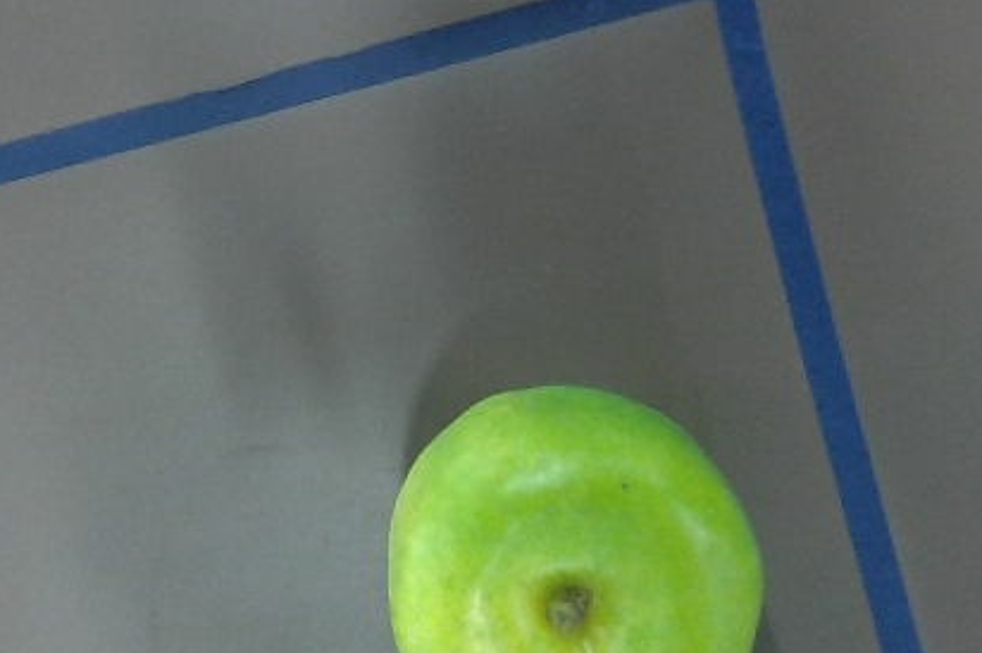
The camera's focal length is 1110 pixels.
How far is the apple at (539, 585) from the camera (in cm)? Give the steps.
Physical size ≈ 7.6 cm
Edges: (389, 585), (761, 585)
Size in the image = 761 - 389 = 372 px
Depth = focal length * physical size / size in the image = 1110 * 7.6 / 372 = 22.7 cm
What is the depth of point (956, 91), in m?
0.27
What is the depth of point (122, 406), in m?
0.28
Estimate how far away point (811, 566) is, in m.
0.28
